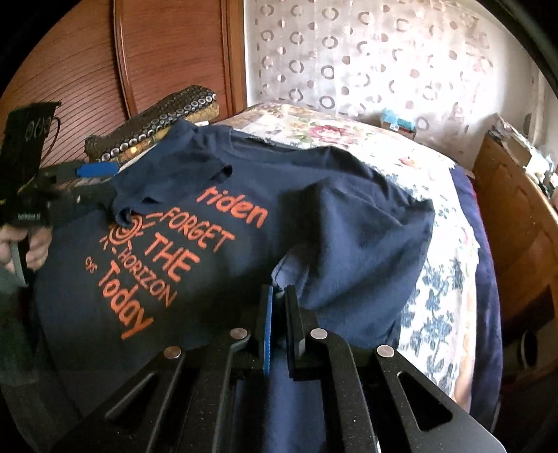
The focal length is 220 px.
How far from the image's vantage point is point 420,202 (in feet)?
0.74

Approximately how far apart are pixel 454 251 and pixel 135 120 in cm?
62.4

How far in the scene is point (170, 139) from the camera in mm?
311

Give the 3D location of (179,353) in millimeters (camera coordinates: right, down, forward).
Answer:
(-36, 42, 63)

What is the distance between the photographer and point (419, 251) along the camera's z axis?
0.17 metres

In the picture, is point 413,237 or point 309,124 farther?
point 309,124

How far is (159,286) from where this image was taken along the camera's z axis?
16.3cm

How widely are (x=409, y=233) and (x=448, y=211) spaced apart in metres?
0.12

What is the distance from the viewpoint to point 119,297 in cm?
15.2

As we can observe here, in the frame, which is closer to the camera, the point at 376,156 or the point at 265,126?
the point at 376,156

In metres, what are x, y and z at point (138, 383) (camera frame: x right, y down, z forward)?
(-0.045, 0.047, 0.046)

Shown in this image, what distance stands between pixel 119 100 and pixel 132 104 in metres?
0.08

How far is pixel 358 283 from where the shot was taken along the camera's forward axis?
5.75 inches

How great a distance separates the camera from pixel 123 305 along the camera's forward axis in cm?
14.7

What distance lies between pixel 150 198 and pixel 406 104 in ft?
6.59

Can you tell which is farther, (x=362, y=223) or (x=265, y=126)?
(x=265, y=126)

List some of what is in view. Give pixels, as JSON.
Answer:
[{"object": "wooden wardrobe", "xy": [157, 52]}]

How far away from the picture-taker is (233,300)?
15.5 cm
